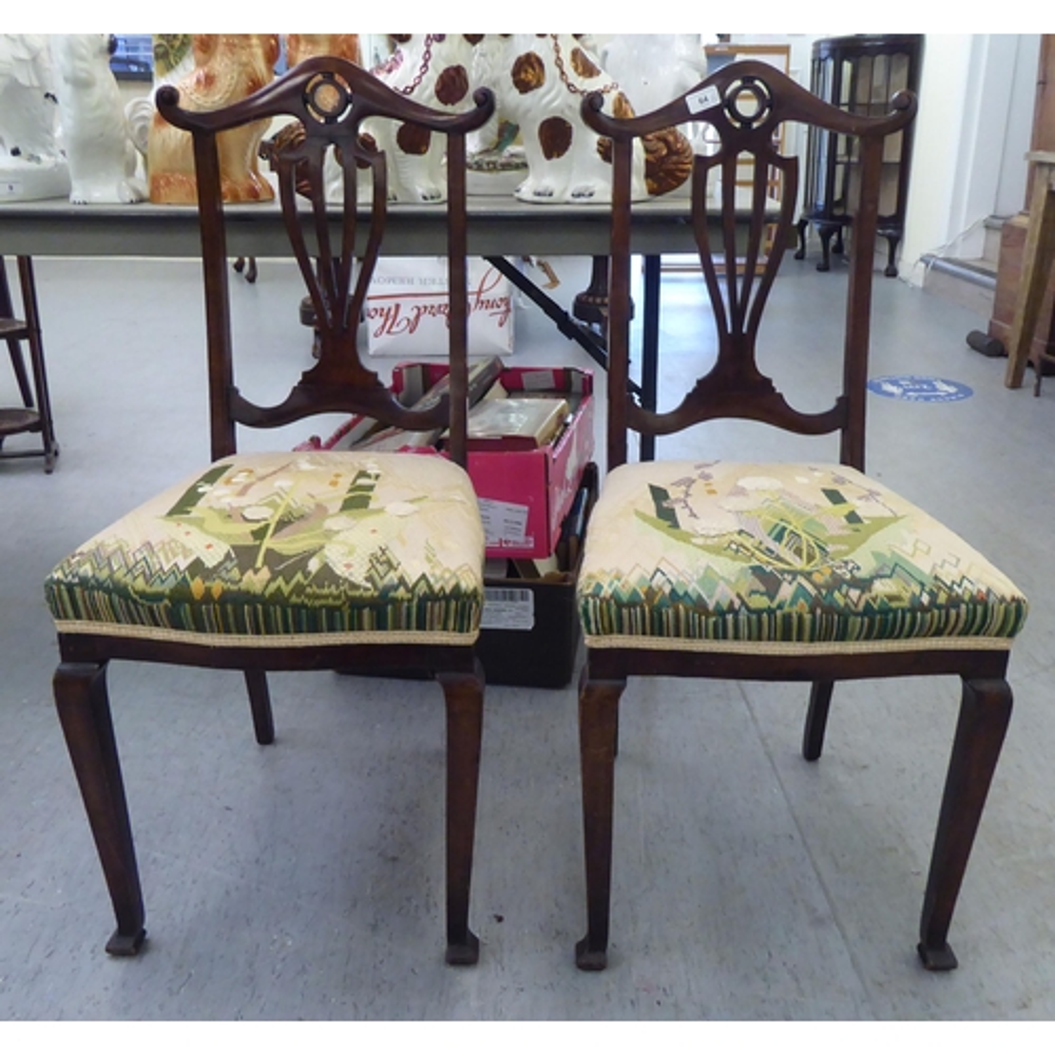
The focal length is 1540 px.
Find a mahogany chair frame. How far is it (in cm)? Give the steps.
Pixel: (315, 393)
Endpoints: (138, 950), (347, 64)
Apparent span = sqrt((347 - 138)^2 + (950 - 64)^2) = 910 px
Real span ≈ 106.7 cm
Depth = focal length * real span / apparent span = 1540 * 106.7 / 910 = 180.6 cm
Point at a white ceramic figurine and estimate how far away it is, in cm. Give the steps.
Pixel: (93, 121)
Endpoints: (77, 34), (110, 201)
Apparent span = sqrt((110 - 77)^2 + (201 - 34)^2) = 170 px
Real span ≈ 23.1 cm
Depth = focal length * real span / apparent span = 1540 * 23.1 / 170 = 209.3 cm
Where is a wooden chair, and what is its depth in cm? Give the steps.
Pixel: (294, 507)
Endpoints: (136, 950), (363, 77)
Apparent span = sqrt((363 - 136)^2 + (950 - 77)^2) = 902 px
Real span ≈ 94.2 cm
Depth = focal length * real span / apparent span = 1540 * 94.2 / 902 = 160.8 cm
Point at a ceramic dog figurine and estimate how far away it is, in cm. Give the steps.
Pixel: (558, 119)
Endpoints: (484, 36), (646, 197)
Apparent span = sqrt((646 - 484)^2 + (197 - 36)^2) = 228 px
Real span ≈ 30.5 cm
Depth = focal length * real span / apparent span = 1540 * 30.5 / 228 = 206.0 cm
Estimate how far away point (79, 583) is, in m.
1.572
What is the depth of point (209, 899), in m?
1.764
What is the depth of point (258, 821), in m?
1.888
